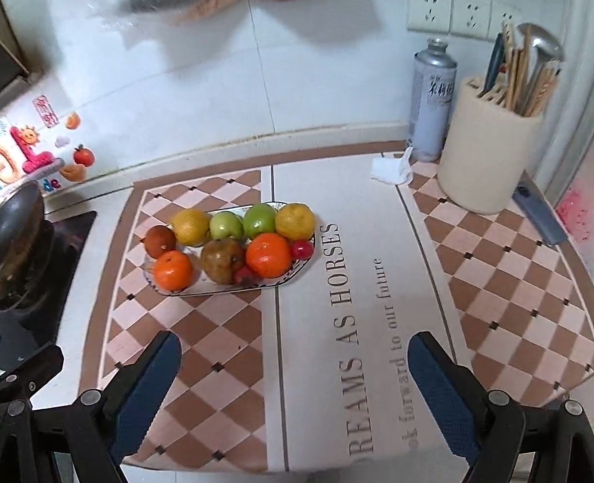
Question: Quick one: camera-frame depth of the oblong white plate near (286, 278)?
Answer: 41.0cm

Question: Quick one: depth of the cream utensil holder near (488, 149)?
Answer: 37.1cm

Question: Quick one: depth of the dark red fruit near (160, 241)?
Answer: 42.8cm

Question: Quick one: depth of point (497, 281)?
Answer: 38.5cm

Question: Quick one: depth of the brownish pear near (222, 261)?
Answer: 39.0cm

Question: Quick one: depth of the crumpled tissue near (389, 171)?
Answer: 53.4cm

